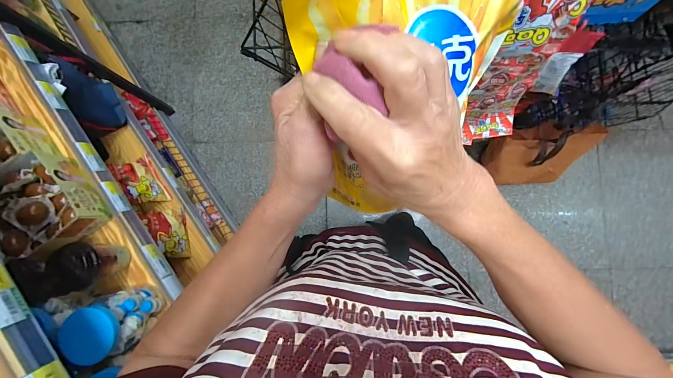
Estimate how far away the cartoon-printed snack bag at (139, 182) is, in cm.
89.8
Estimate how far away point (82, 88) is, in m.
0.823
